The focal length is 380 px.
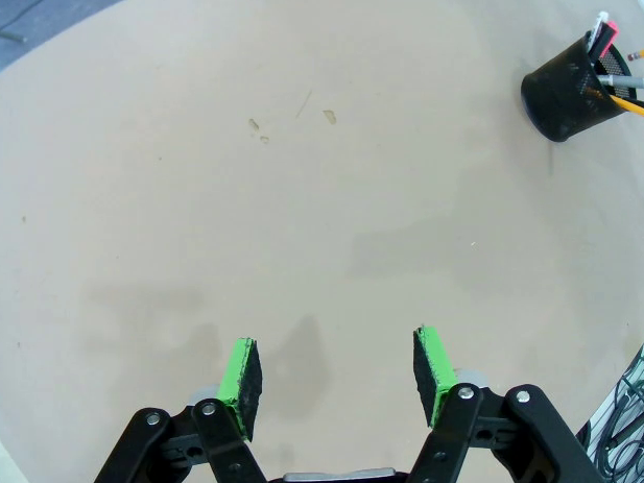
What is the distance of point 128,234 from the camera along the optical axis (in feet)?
0.792

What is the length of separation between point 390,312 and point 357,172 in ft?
0.354

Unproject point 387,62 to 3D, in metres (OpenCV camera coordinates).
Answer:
(0.057, -0.155, 0.297)

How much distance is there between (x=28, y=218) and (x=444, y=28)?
0.400 m

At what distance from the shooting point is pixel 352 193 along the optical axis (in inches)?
10.97

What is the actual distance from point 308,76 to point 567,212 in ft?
0.925

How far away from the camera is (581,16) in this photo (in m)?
0.384

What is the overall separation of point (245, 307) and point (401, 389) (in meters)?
0.134

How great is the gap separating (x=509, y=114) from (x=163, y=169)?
1.023ft

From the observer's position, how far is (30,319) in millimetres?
217

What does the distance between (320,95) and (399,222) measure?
0.382ft

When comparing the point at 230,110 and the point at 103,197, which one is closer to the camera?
the point at 103,197

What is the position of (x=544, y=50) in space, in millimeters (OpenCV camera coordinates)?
(259, -224, 348)

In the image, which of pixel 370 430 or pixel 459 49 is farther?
pixel 459 49

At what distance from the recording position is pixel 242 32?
27.3cm

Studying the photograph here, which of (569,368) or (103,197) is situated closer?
(103,197)

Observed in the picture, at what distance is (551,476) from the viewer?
6.4cm

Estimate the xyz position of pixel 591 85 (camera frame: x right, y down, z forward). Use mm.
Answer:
(229, -134, 243)

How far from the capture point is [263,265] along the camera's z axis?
260 mm

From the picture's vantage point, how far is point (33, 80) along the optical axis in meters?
0.231

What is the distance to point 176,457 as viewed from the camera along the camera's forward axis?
3.51 inches
